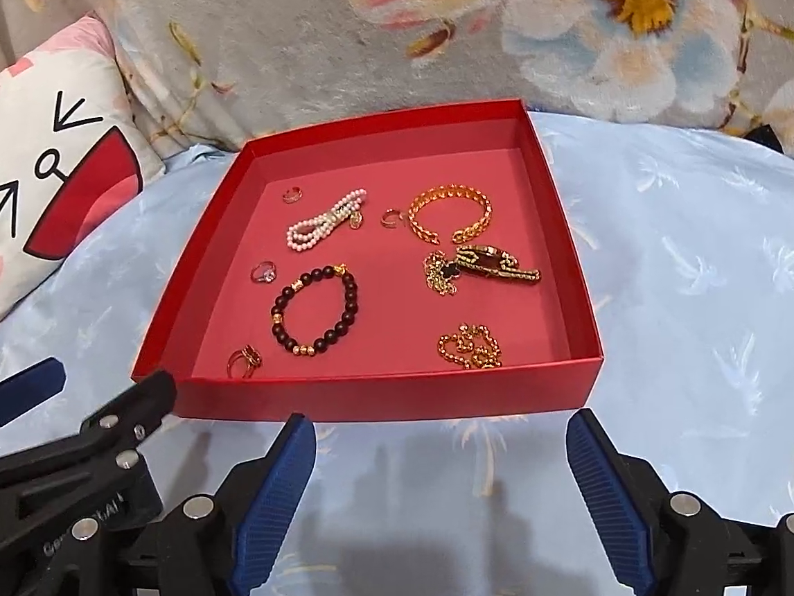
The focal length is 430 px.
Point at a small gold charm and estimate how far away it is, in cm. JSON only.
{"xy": [472, 357], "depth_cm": 23.1}
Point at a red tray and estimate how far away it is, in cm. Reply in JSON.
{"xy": [217, 316], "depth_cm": 27.4}
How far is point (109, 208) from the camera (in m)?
0.396
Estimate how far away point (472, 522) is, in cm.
17.4
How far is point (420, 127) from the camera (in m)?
0.332
